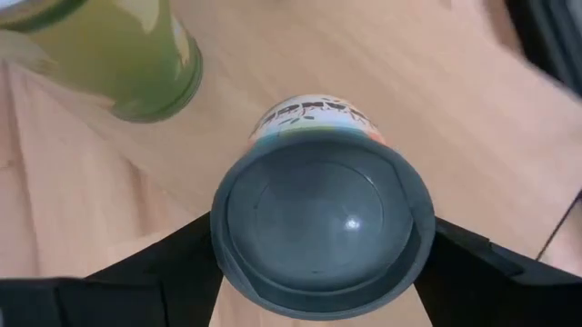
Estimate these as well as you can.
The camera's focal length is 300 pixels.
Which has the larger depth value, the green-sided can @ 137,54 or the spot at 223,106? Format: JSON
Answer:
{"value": "spot at 223,106"}
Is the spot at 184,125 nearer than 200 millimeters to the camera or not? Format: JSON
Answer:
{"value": true}
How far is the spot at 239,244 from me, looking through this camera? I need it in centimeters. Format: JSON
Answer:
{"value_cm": 9}
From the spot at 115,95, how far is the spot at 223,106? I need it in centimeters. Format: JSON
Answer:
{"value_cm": 6}
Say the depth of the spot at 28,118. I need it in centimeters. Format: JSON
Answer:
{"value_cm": 22}
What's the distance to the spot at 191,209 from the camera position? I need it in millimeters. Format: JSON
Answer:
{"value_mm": 167}
